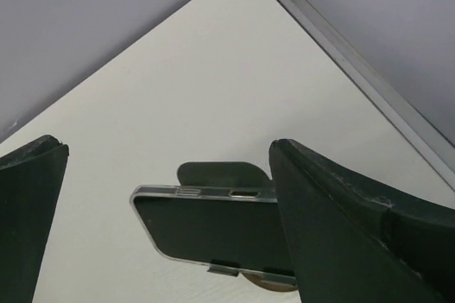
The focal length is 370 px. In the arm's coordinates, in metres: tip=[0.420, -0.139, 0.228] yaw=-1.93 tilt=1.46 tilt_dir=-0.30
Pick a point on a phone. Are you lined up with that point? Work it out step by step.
Phone: at (212, 226)
Spot straight below the gripper: (258, 215)
Gap right in the image: about -0.038 m
Gap up in the image: about 0.002 m
Image right, in the arm's axes = (cos(yaw), sin(yaw)) = (cos(-1.93), sin(-1.93)) = (-0.352, -0.936)
Image up, in the arm's axes = (-sin(yaw), cos(yaw)) = (0.936, -0.352)
Move = gap right * image right + gap up * image up = -0.038 * (-0.352, -0.936) + 0.002 * (0.936, -0.352) = (0.015, 0.035) m
Goal = tip + move = (0.420, -0.139) + (0.015, 0.035) = (0.435, -0.104) m
Length of the move = sqrt(0.015^2 + 0.035^2) = 0.038 m
Lined up (within 0.02 m)? 0.038 >= 0.02, so no
